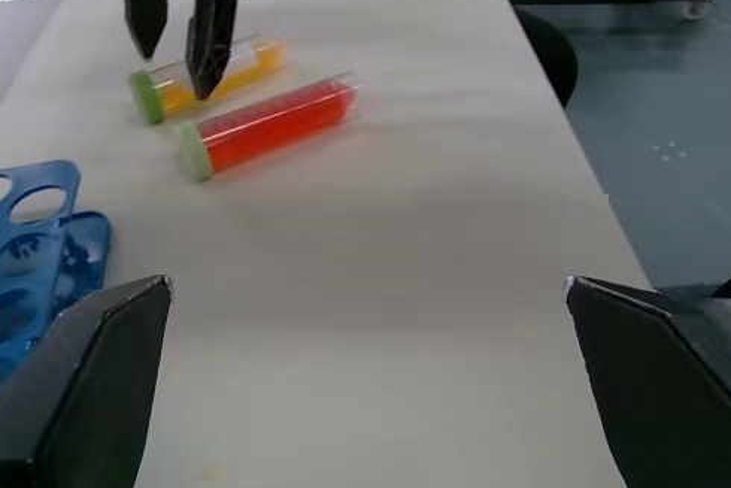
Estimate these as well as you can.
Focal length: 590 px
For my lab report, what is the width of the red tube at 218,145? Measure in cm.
2.8 cm
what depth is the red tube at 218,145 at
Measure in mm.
338 mm
